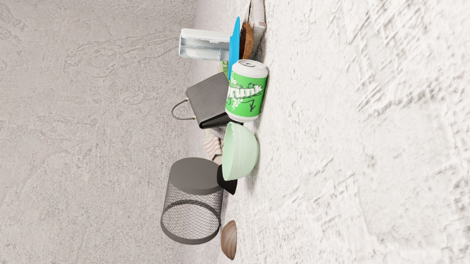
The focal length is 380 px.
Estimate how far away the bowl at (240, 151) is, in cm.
96.5
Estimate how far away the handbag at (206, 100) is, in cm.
115.9
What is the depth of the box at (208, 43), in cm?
124.7
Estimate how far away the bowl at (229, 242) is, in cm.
116.0
